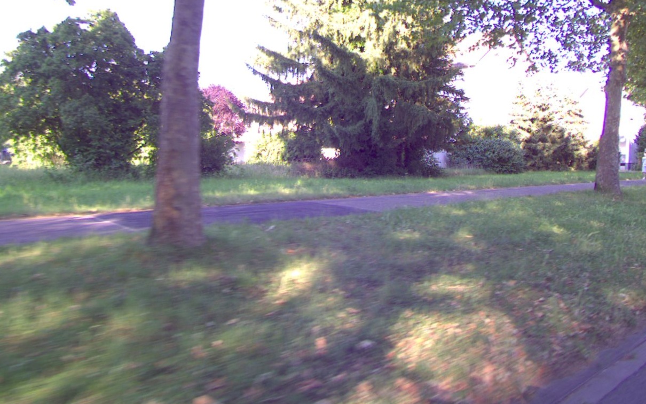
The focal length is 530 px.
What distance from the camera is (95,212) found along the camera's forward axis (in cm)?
974

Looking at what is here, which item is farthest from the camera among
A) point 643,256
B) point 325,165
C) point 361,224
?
point 325,165

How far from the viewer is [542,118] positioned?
51279 mm

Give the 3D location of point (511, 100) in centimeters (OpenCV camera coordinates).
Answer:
(1764, -918, 5062)

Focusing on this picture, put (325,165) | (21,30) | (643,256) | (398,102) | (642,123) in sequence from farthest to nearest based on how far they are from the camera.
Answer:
1. (642,123)
2. (325,165)
3. (398,102)
4. (21,30)
5. (643,256)

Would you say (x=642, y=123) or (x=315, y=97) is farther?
(x=642, y=123)

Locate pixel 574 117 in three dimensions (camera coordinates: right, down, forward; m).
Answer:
(25.24, -8.23, 55.08)

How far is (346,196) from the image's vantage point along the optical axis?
582 inches

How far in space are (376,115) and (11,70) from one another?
16.3 metres

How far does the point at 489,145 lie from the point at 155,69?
2899cm

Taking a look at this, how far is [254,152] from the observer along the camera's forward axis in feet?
129

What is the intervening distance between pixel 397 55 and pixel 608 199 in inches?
656

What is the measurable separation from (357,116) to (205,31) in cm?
2371

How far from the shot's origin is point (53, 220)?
8.71m

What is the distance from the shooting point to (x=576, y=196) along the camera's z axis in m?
15.1

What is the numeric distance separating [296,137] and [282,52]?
4664 millimetres

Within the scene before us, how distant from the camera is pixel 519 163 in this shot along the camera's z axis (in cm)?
4348

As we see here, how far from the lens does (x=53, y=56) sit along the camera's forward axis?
19776mm

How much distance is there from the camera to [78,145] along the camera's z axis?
69.0ft

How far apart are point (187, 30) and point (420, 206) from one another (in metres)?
7.15

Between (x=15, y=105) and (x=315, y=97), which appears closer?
(x=15, y=105)

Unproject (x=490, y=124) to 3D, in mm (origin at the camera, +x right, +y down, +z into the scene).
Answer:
(13943, -6257, 45006)

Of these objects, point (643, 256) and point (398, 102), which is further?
point (398, 102)
